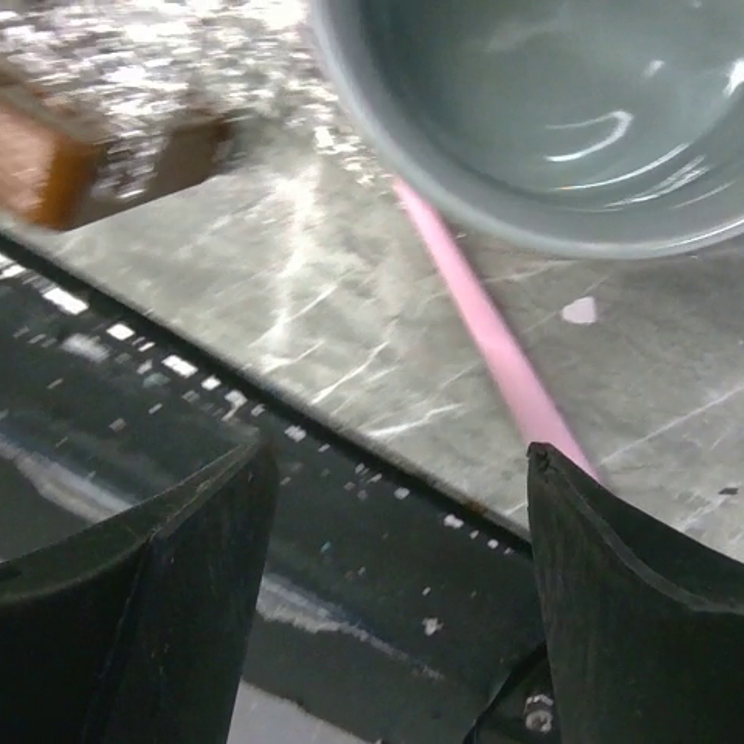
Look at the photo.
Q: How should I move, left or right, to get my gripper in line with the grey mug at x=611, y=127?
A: right
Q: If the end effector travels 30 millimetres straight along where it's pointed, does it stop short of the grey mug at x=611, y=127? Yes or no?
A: yes
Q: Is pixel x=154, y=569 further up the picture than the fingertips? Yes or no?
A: no
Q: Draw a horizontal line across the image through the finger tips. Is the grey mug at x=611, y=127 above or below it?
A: above
